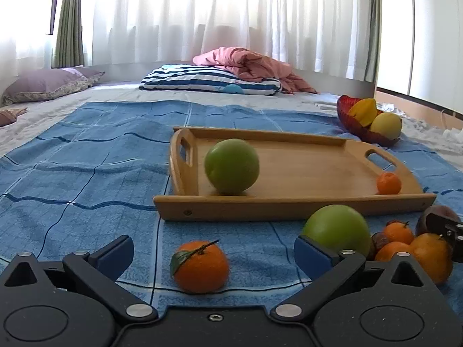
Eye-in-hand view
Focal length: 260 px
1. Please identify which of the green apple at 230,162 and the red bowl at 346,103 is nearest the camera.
green apple
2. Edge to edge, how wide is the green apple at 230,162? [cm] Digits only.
5.9
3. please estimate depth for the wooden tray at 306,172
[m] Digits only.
0.358
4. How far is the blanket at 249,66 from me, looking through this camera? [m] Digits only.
1.194
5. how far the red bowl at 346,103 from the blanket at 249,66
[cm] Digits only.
65.2
